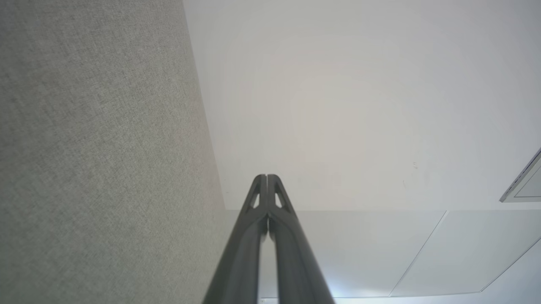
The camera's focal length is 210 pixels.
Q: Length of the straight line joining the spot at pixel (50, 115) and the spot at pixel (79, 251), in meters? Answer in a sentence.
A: It's about 0.093m.
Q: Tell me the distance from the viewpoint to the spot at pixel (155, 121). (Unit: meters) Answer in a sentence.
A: Its depth is about 0.219m.
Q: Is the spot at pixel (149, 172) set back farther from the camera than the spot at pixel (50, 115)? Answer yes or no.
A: yes
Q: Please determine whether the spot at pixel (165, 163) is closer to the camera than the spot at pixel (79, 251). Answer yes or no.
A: no
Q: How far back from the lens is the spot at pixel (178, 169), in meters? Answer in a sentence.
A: It's 0.262m away.
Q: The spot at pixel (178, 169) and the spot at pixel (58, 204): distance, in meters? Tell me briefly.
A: Roughly 0.143m.
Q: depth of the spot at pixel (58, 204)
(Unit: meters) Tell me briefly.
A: Around 0.120m.
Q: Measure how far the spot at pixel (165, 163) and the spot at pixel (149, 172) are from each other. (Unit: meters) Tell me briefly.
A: roughly 0.031m
